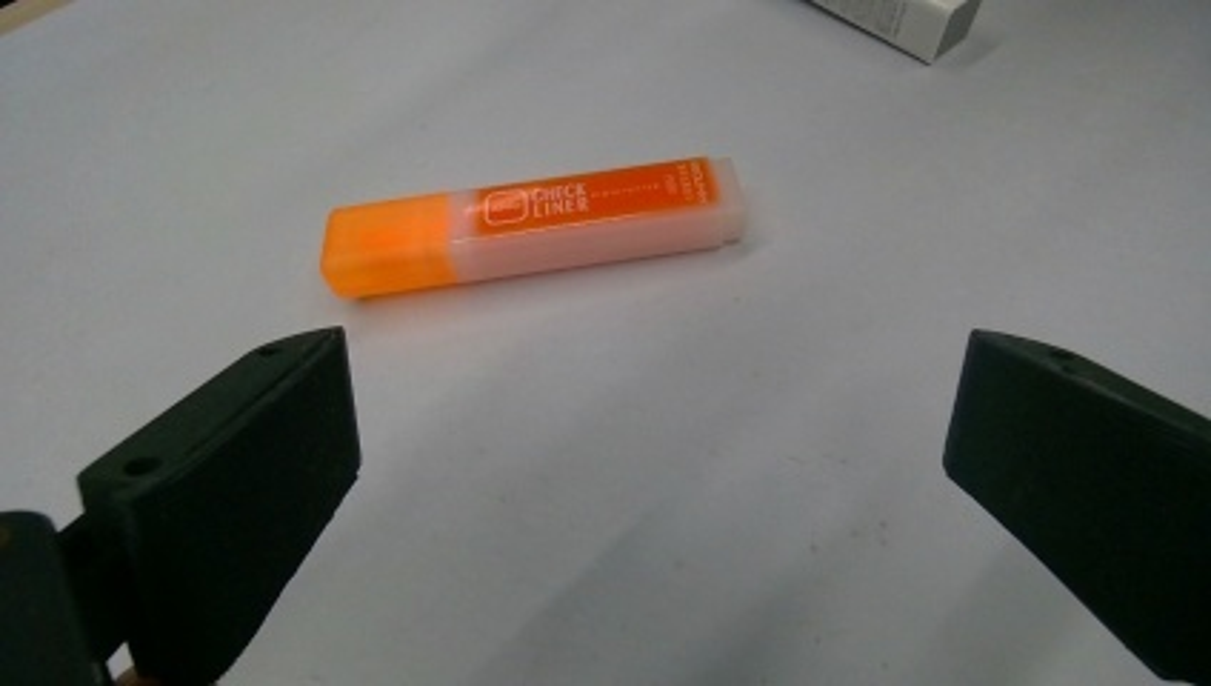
What's the grasp width for the orange highlighter at x=444, y=238 in inches? Leave out the unit.

1.0

Can you estimate how long the orange highlighter at x=444, y=238 is in inches? Leave out the unit.

4.5

